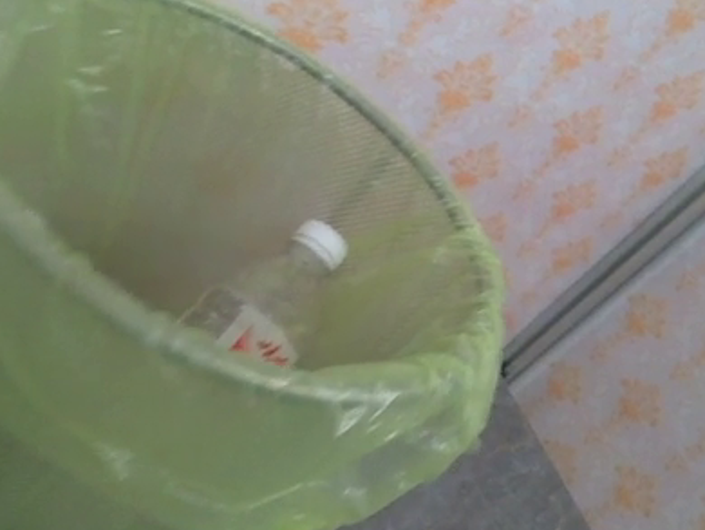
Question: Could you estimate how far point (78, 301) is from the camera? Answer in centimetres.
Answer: Roughly 19.9 centimetres from the viewpoint.

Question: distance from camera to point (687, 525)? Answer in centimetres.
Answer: 72.0 centimetres, roughly.

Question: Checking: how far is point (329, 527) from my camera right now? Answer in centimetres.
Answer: 34.2 centimetres, roughly.

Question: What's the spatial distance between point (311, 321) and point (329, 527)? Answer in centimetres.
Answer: Just about 11.7 centimetres.

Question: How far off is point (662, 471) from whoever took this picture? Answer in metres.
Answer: About 0.751 metres.

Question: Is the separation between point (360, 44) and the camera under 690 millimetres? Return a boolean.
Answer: True

